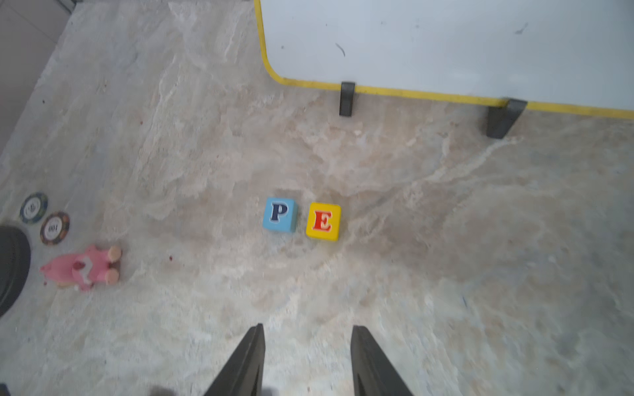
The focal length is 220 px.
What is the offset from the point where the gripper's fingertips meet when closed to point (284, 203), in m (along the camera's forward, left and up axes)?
(0.124, 0.024, 0.055)

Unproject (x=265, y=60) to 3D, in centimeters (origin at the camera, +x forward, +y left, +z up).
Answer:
(23.4, 4.5, 14.5)

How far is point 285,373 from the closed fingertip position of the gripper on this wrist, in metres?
0.142

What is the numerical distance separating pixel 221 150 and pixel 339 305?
0.694 ft

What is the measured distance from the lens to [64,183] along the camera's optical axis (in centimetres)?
31.0

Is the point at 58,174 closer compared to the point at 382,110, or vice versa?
the point at 382,110

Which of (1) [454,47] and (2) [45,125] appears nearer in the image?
(1) [454,47]

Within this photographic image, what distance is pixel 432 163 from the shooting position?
22.0 centimetres

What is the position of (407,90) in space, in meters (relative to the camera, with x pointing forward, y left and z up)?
(0.214, -0.096, 0.105)

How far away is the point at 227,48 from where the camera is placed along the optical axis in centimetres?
30.6

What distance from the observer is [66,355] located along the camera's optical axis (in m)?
0.249

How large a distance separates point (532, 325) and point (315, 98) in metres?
0.282

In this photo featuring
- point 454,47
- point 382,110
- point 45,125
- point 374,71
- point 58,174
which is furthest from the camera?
point 45,125

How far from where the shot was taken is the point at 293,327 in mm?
211

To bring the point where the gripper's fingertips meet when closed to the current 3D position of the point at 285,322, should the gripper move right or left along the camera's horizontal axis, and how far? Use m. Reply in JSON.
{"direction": "left", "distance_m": 0.023}

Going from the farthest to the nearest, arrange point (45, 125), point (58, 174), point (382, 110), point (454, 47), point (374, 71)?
1. point (45, 125)
2. point (58, 174)
3. point (382, 110)
4. point (374, 71)
5. point (454, 47)

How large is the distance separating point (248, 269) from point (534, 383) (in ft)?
0.825

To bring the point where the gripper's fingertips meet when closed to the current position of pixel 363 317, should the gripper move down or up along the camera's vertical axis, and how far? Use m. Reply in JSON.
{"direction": "down", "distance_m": 0.042}

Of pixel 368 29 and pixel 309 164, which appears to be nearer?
pixel 368 29

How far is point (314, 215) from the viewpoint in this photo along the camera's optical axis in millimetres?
210

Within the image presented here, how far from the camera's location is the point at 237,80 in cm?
29.0

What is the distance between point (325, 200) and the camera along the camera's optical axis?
233 mm

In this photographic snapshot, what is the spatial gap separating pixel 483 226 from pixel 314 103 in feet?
0.682

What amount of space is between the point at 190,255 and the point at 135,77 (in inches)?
10.74

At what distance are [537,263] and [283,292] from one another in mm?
221

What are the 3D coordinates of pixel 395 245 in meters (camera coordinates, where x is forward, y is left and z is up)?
(0.210, -0.082, -0.033)

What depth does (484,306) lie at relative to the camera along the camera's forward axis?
186mm
